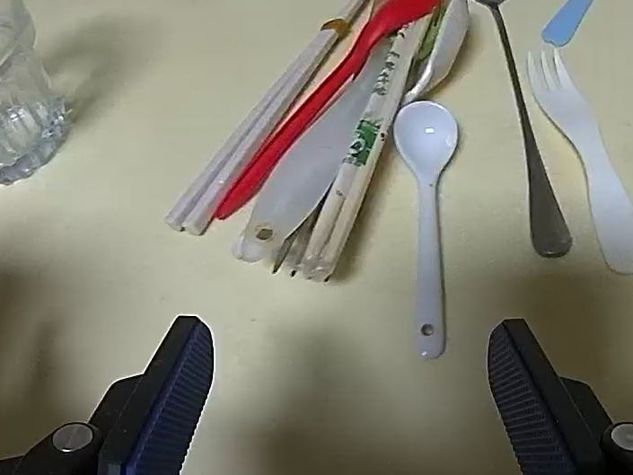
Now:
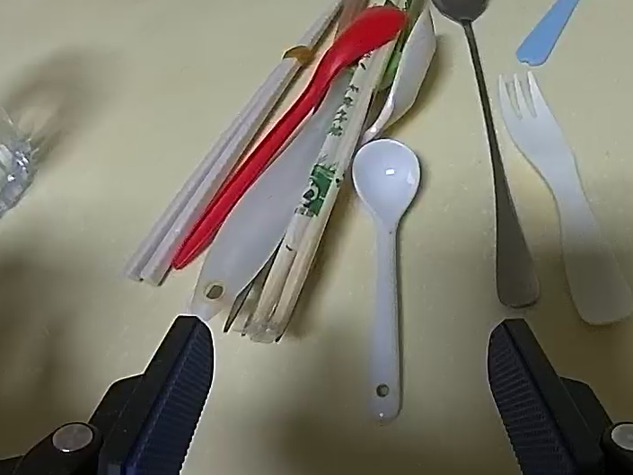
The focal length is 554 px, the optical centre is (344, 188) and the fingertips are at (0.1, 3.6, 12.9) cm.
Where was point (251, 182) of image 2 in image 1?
[296, 138]
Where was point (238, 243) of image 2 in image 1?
[286, 191]
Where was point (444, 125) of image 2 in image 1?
[477, 93]
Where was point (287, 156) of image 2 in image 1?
[331, 115]
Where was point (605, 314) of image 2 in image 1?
[630, 263]
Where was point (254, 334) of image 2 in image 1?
[305, 271]
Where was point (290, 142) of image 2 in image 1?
[332, 103]
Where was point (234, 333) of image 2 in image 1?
[284, 273]
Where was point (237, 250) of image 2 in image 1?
[285, 196]
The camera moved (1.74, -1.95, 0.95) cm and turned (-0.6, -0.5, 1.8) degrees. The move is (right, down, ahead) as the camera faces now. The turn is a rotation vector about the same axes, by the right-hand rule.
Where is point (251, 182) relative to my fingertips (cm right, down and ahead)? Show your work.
Same point in image 1: (296, 138)
Lens distortion: small
Without the rotation = (296, 138) rotated by (0.6, 0.5, -1.8) degrees = (299, 134)
Parallax in x = 299 - 251 = 48 px
Pixels from centre = 299 - 344 = -45 px
Depth = (focal length * move right - pixels from centre * move ahead) / parallax = (554 * 1.74 - (-45) * 0.95) / 48 = (963.96 - (-42.75)) / 48 = 1006.71 / 48 = 21.0 cm
Right of the camera = (x - centre x) * depth / focal length = (251 - 344) * 21.0 / 554 = -3.5 cm
Down from the camera = (y - centre y) * depth / focal length = (182 - 188) * 21.0 / 554 = -0.2 cm
Offset = (right, down, depth) - fingertips = (-3.5, -0.2, 21.0) - (0.1, 3.6, 12.9) = (-3.6, -3.8, 8.1) cm
Is that point where the fingertips would close? no
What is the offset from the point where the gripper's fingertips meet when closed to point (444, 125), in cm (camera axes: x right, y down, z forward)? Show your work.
Same point in image 1: (477, 93)
Lens distortion: too large to triangulate
Estimated depth ~ 22.1 cm
Right of the camera = (x - centre x) * depth / focal length = (444 - 344) * 22.1 / 554 = 4.0 cm
Down from the camera = (y - centre y) * depth / focal length = (125 - 188) * 22.1 / 554 = -2.5 cm
Offset = (right, down, depth) - fingertips = (4.0, -2.5, 22.1) - (0.1, 3.6, 12.9) = (3.9, -6.1, 9.2) cm
Is that point where the fingertips would close? no
